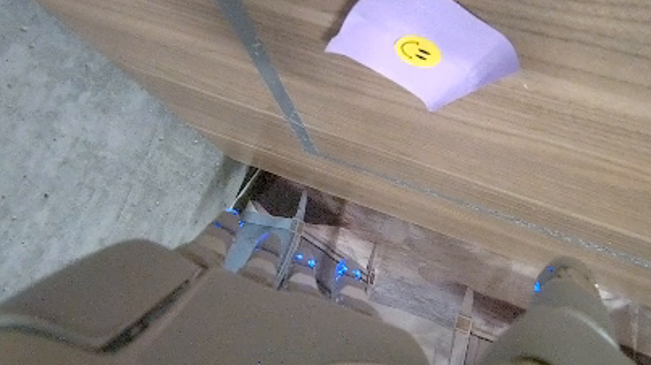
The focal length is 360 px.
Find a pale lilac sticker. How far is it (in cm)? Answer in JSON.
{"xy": [406, 8], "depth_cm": 15.4}
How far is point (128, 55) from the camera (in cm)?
35.4
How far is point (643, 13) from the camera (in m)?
0.12
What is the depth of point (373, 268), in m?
0.68
